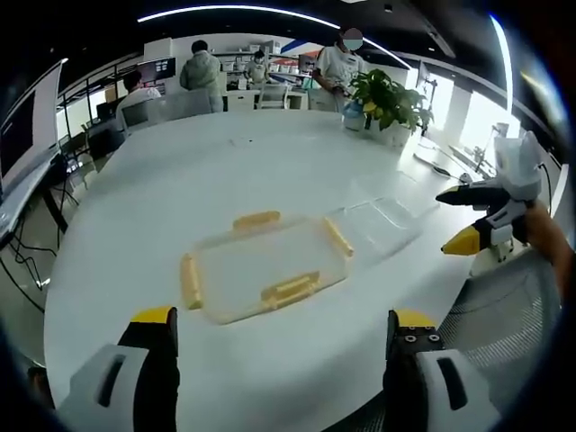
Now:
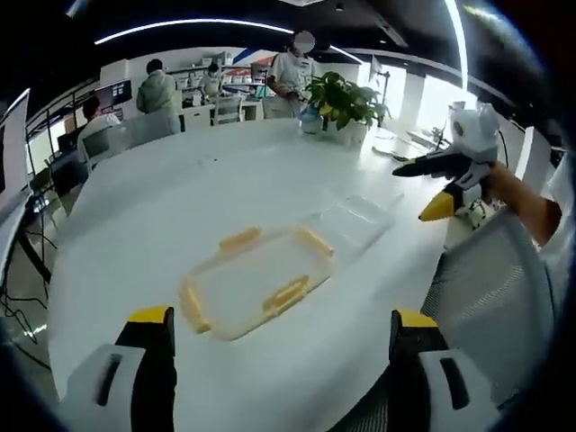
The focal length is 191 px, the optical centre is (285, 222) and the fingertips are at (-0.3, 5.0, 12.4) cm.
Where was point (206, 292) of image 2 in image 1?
[208, 269]
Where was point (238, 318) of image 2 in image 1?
[233, 302]
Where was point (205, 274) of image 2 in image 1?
[212, 250]
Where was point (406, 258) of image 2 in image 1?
[428, 275]
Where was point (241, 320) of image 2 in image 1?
[237, 305]
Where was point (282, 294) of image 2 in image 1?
[285, 287]
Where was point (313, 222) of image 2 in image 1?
[337, 217]
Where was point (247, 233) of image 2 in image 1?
[264, 215]
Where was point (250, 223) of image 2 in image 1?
[271, 207]
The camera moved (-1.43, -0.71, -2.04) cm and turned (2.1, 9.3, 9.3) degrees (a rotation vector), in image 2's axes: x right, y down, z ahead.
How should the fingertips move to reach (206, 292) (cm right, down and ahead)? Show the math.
In image 1: (208, 269)
Lens distortion: too large to triangulate
Estimated depth ≈ 20.6 cm
Right of the camera ≈ -9.6 cm
Down from the camera ≈ 8.5 cm
From the fingertips = (right, down, depth) - fingertips = (-9.6, 8.5, 20.6) - (-0.3, 5.0, 12.4) = (-9.3, 3.5, 8.2) cm
Between the fingers? no
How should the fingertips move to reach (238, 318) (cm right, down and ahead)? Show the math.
In image 1: (233, 302)
Lens distortion: too large to triangulate
Estimated depth ≈ 18.7 cm
Right of the camera ≈ -5.3 cm
Down from the camera ≈ 10.6 cm
From the fingertips = (right, down, depth) - fingertips = (-5.3, 10.6, 18.7) - (-0.3, 5.0, 12.4) = (-5.0, 5.6, 6.3) cm
Between the fingers? no
